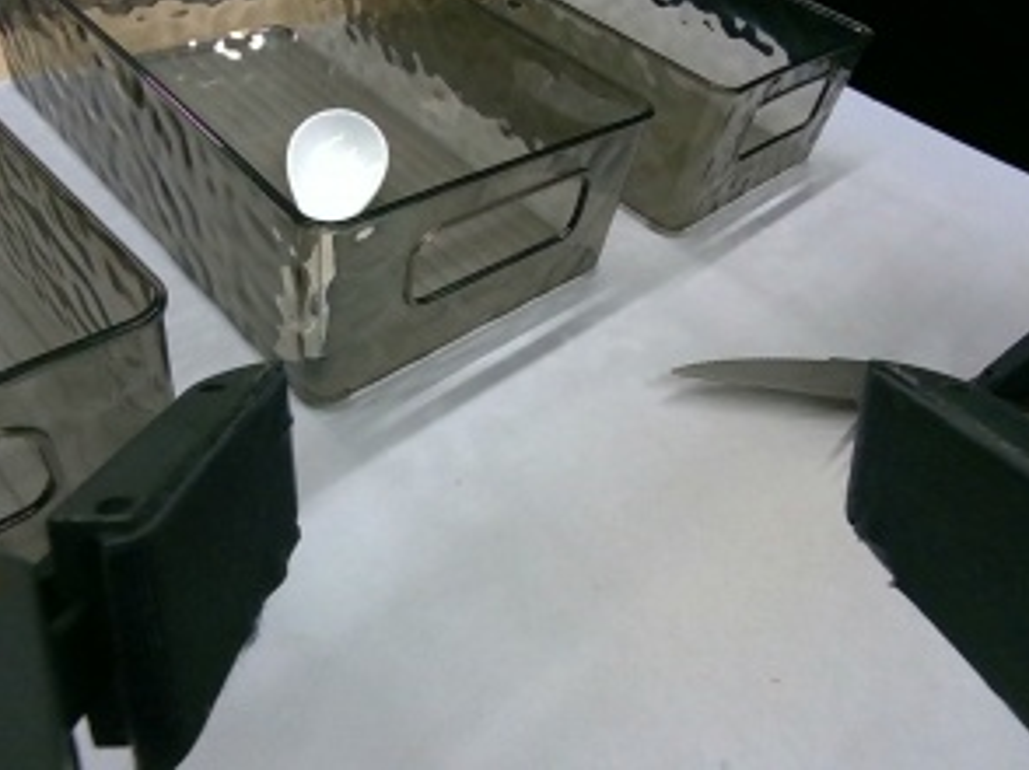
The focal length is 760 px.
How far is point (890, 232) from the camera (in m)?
0.41
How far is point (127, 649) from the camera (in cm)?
6.4
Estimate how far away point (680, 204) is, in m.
0.35
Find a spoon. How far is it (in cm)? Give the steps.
Position in the image: (337, 145)
Edge pixels: (288, 164), (386, 164)
Span in pixels = 386 − 288 = 98 px
Physical span ≈ 4.1 cm
Depth = focal length × physical span / span in pixels = 760 × 4.1 / 98 = 31.8 cm
